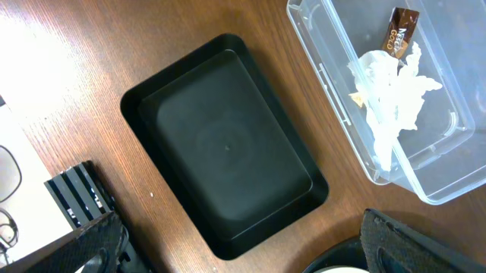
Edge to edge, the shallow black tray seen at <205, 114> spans 20 centimeters.
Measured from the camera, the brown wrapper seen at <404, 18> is 35 centimeters away.
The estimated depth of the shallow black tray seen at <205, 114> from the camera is 36 centimeters.
